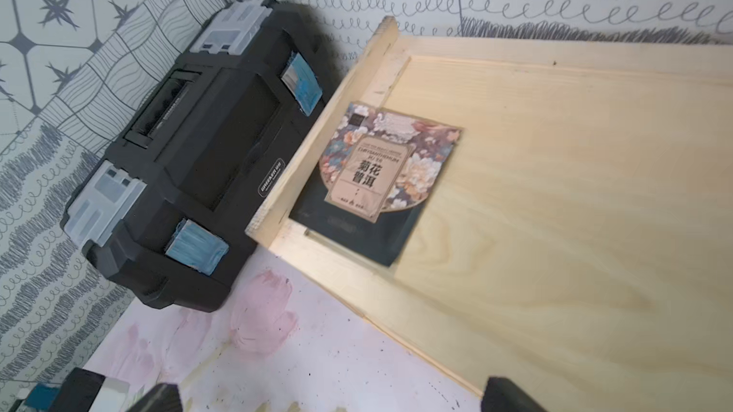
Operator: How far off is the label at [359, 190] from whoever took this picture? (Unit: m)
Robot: 0.195 m.
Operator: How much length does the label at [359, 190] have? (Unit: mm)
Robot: 48 mm.
